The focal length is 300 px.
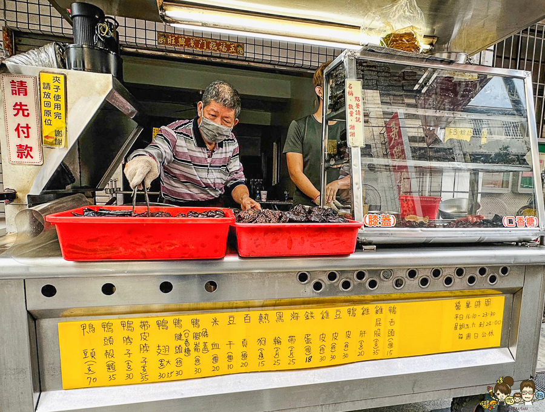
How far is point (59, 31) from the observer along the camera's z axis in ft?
9.57

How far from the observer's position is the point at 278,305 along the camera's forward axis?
1.22 meters

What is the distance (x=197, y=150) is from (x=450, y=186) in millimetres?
1674

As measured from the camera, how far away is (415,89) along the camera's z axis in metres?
1.61

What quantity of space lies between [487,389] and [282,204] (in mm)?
3378

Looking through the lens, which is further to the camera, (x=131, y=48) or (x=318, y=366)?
(x=131, y=48)

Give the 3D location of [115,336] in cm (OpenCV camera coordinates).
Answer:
(-57, 47, 108)

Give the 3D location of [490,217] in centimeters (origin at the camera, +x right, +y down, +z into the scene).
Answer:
(114, 6, 156)

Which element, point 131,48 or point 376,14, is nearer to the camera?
point 376,14

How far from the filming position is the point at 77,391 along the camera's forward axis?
1.08 metres

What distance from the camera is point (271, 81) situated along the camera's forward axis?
4.91m

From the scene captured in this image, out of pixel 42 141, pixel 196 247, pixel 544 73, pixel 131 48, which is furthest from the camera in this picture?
pixel 544 73

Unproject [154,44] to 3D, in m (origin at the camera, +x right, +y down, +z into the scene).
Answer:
(-1.23, -1.69, 3.11)

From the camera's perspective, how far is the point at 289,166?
262cm

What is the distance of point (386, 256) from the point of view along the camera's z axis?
124 cm

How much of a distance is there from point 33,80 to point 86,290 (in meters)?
0.89

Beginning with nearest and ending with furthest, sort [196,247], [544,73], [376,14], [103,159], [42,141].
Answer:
[196,247]
[42,141]
[376,14]
[103,159]
[544,73]

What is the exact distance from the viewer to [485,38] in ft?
6.61

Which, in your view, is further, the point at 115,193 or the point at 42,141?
the point at 115,193

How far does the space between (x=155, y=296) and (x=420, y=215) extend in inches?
49.3

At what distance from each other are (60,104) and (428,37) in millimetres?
2291

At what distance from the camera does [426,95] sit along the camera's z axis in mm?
1628

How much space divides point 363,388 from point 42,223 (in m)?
1.49
